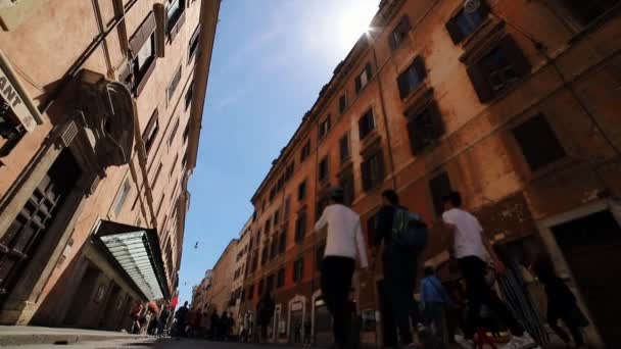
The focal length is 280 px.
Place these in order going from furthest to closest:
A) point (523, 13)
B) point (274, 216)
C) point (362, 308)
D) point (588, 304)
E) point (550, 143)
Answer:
point (274, 216) > point (362, 308) > point (523, 13) > point (550, 143) > point (588, 304)

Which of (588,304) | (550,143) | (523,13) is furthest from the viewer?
(523,13)

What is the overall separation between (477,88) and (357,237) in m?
8.92

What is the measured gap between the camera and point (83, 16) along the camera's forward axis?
6.27 meters

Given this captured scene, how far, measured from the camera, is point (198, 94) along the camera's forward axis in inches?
776

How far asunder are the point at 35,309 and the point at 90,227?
2.66 metres

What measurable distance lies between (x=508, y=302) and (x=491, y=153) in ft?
14.0

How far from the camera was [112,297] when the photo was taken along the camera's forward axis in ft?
47.0

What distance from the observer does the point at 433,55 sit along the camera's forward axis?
39.6ft

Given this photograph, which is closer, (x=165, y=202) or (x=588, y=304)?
(x=588, y=304)

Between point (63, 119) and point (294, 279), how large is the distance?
15.5 m

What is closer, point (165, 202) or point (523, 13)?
point (523, 13)

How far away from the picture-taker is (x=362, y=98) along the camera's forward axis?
16891mm

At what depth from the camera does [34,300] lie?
6.55 meters

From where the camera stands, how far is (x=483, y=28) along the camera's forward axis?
9.88 metres

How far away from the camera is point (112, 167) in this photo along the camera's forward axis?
9.59 metres

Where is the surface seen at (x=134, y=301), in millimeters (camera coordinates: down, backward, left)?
(9251, -20188, 12818)

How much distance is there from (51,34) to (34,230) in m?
4.39

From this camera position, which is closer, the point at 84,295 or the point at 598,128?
the point at 598,128

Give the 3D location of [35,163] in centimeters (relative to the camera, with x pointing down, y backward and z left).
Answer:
(-22, -558, 553)

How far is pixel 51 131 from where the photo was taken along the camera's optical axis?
5949 millimetres

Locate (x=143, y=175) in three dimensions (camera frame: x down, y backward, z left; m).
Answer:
(0.02, -12.84, 7.73)

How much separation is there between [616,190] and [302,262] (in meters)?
15.2
